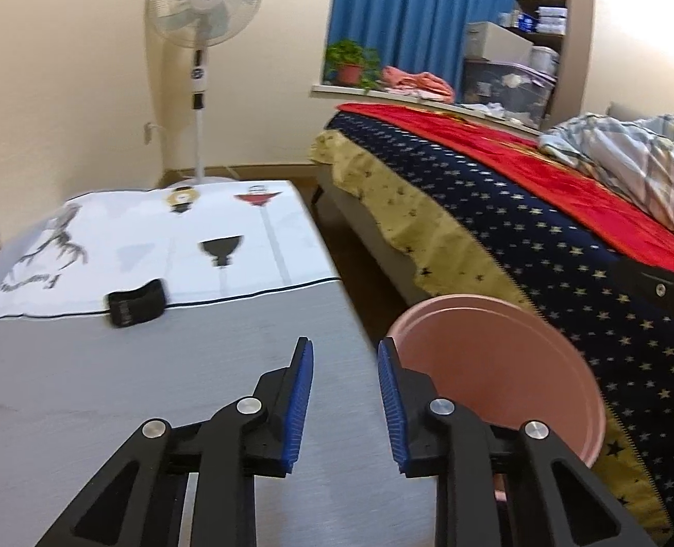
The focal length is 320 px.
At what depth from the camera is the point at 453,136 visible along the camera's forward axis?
0.546 metres

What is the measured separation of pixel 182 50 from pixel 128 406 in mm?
1506

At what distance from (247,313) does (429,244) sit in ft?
1.154

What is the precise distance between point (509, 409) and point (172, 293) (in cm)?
44.6

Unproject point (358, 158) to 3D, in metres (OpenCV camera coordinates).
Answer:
(0.056, -0.304, 0.803)

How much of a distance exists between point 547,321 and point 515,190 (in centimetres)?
18.1

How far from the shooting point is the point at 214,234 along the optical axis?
0.404 m

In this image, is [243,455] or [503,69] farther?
[503,69]

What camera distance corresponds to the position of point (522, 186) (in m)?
0.375

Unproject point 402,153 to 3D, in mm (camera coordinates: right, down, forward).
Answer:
(134, -246, 609)

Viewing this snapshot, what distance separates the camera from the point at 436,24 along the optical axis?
5.770ft

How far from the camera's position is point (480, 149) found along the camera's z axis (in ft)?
1.649

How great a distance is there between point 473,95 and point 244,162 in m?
1.829

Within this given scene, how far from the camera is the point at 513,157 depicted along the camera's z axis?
45.1cm

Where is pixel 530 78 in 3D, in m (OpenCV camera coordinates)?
(1.363, -1.384, 1.624)

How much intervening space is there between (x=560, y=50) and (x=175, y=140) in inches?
110.32

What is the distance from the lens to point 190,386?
21.7 cm

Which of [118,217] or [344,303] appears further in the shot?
[118,217]

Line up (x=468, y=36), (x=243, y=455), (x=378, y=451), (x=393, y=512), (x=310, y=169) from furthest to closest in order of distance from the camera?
(x=468, y=36)
(x=310, y=169)
(x=378, y=451)
(x=393, y=512)
(x=243, y=455)

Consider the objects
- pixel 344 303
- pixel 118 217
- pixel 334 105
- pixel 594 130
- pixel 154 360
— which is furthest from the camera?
pixel 334 105

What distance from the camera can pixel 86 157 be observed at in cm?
53.2

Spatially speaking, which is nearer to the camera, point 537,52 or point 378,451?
point 378,451

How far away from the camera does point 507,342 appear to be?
1.162ft
